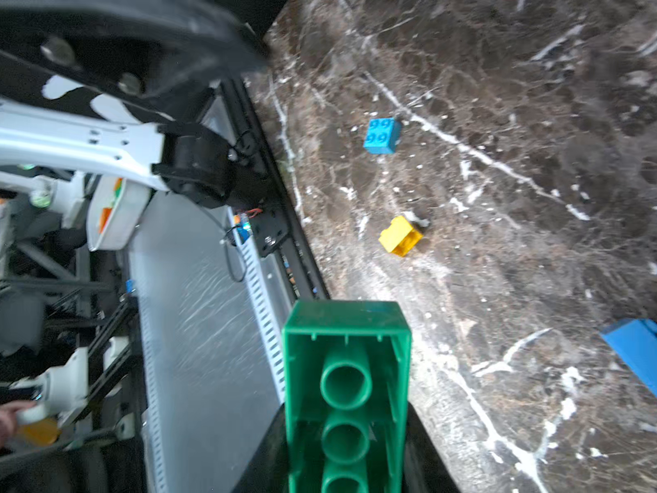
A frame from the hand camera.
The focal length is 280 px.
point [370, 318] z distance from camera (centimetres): 7.4
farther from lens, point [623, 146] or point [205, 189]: point [205, 189]
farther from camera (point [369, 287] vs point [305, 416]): point [369, 287]
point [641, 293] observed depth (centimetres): 18.5
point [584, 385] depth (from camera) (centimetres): 19.5
